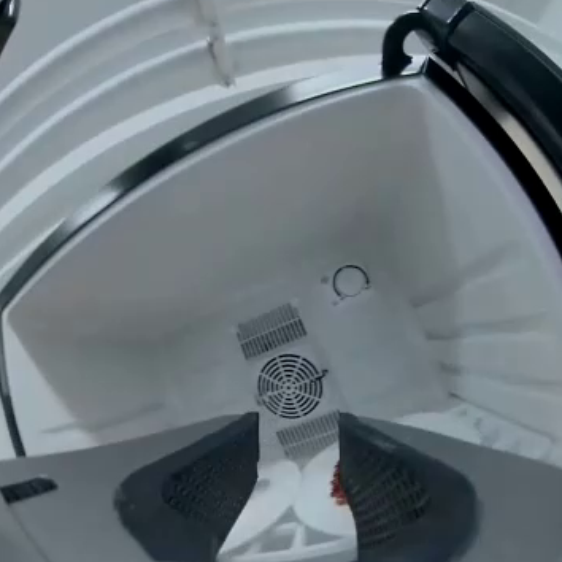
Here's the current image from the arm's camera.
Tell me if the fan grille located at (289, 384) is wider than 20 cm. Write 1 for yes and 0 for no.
0
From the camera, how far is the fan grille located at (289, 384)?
11.1 in
